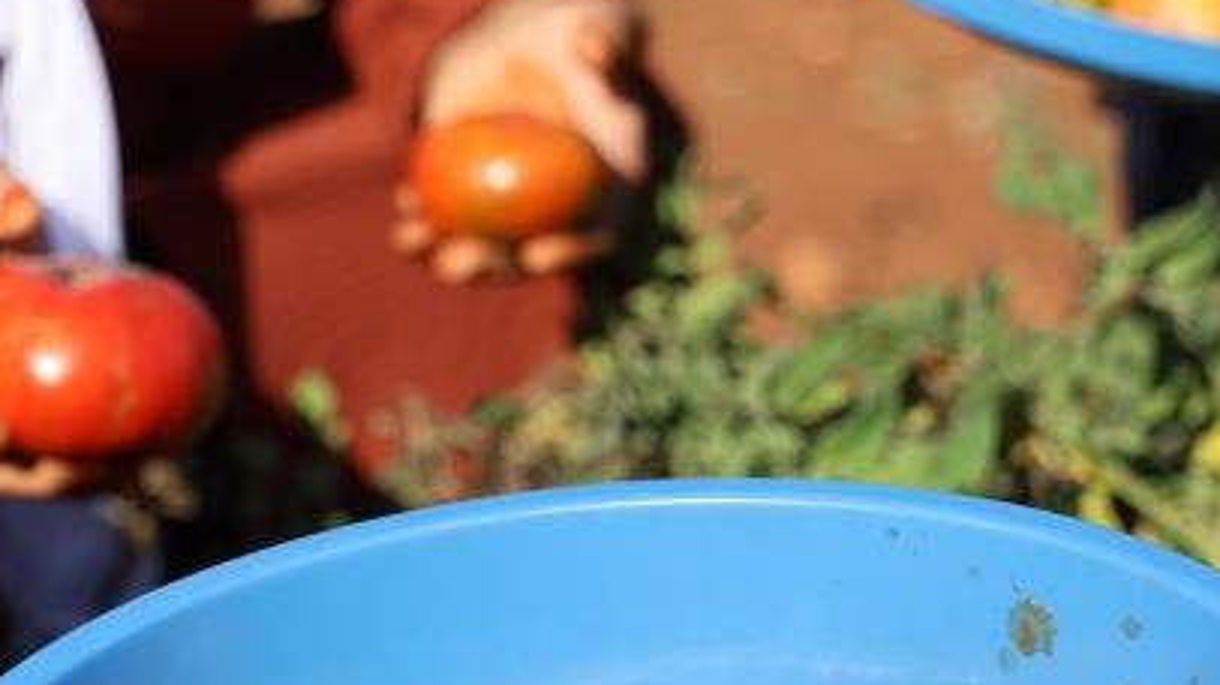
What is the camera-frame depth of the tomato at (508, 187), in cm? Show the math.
Edge pixels: (407, 167), (607, 190)
Physical span parallel to the image plane ≈ 16.4 cm
Apparent span = √((607 - 407)² + (190 - 167)²) = 201 px
Focal length ≈ 3360 px
Depth = focal length × physical span / apparent span = 3360 × 16.4 / 201 = 274.1 cm
